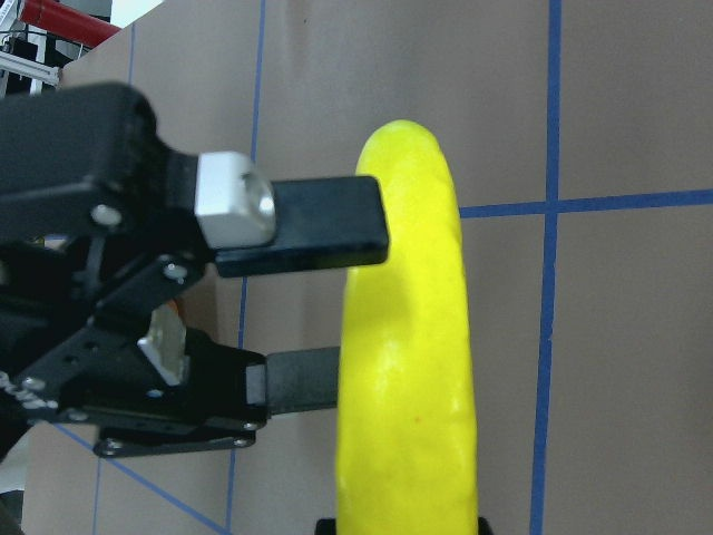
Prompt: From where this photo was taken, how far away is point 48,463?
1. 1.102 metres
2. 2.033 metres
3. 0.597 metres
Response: 1

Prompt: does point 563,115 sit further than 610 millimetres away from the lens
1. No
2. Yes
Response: 1

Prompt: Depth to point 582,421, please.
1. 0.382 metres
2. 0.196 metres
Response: 1

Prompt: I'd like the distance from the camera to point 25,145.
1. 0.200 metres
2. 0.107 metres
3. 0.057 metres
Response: 2

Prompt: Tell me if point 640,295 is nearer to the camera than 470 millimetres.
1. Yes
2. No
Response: 1

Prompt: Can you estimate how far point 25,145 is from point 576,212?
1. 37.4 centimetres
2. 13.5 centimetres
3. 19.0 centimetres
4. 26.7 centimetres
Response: 1

